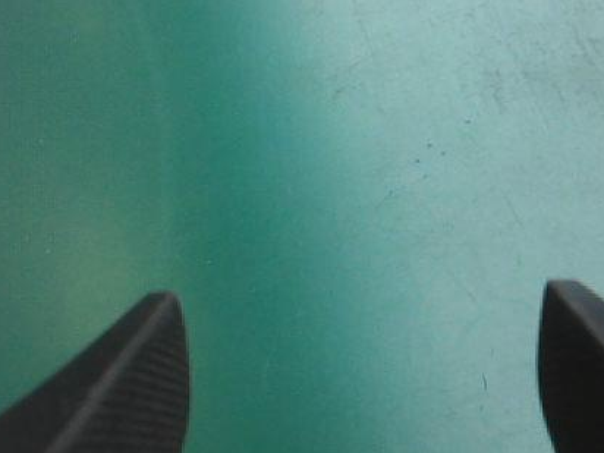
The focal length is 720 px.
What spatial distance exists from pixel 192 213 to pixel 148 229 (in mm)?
28

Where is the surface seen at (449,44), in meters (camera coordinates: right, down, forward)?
(0.100, -0.124, 0.480)

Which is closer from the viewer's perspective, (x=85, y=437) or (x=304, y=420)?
(x=85, y=437)

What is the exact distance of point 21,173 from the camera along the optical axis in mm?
499

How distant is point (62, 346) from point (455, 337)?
22.0cm

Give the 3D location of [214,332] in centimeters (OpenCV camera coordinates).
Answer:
(-4.8, 5.8, 41.6)

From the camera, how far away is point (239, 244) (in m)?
0.439

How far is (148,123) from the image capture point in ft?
1.634

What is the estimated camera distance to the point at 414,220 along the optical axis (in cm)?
42.2

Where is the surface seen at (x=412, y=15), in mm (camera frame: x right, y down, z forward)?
(78, -150, 499)

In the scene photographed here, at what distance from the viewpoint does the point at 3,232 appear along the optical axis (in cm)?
47.8

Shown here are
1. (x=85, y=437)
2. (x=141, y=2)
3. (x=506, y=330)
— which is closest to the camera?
(x=85, y=437)

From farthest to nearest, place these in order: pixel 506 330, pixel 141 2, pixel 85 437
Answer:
pixel 141 2
pixel 506 330
pixel 85 437

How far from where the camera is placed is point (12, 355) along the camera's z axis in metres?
0.436

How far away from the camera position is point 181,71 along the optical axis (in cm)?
51.6

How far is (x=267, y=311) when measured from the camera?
1.361 feet

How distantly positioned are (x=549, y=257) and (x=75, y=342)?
0.269 m

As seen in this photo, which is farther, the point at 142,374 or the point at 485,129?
the point at 485,129

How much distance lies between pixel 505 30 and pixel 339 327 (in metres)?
0.234

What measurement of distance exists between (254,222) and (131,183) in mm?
90

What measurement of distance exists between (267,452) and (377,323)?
0.277 ft

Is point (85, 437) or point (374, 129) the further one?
point (374, 129)

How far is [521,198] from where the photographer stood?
1.361ft
